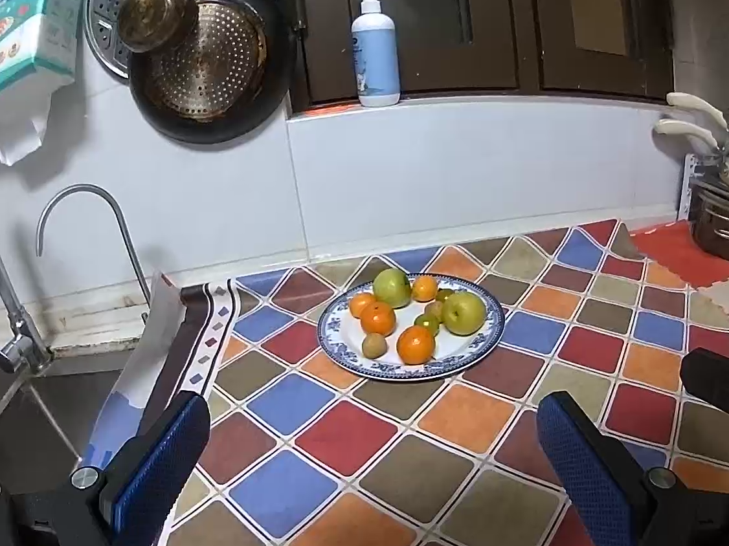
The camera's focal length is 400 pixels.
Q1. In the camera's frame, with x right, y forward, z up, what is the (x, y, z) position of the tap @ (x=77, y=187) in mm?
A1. -345, 362, 109

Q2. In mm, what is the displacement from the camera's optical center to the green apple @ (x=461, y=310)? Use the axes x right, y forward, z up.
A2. 97, 428, -32

